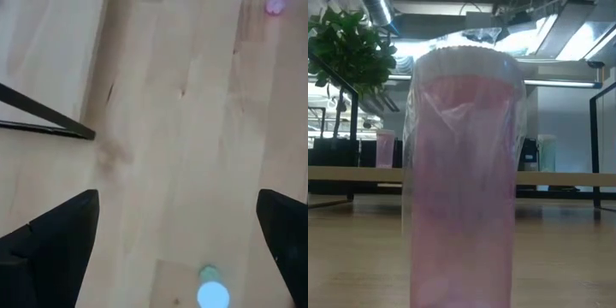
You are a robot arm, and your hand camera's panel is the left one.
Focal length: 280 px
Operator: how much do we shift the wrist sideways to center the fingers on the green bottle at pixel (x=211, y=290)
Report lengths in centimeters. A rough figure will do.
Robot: 4 centimeters right
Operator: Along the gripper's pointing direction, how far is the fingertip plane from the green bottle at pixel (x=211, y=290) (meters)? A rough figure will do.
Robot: 0.08 meters
